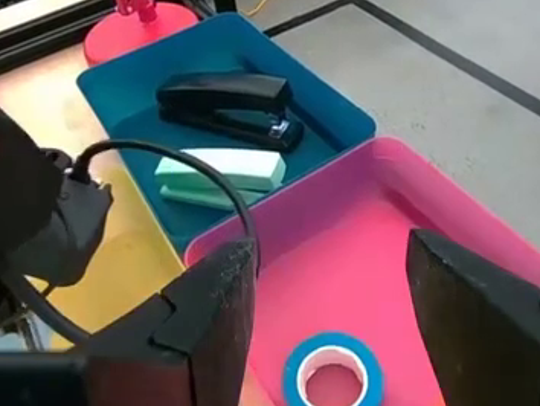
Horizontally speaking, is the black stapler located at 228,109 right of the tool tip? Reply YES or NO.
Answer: NO
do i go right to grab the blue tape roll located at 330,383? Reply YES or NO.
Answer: YES
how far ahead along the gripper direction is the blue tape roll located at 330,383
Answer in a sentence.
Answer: The blue tape roll located at 330,383 is 0.156m ahead.
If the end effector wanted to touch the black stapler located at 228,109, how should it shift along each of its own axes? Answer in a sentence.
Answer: Move 0.063m left, 0.059m down and 0.364m forward.
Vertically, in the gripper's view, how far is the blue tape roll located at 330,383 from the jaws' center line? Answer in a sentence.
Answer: Shift 0.190m down to line up.
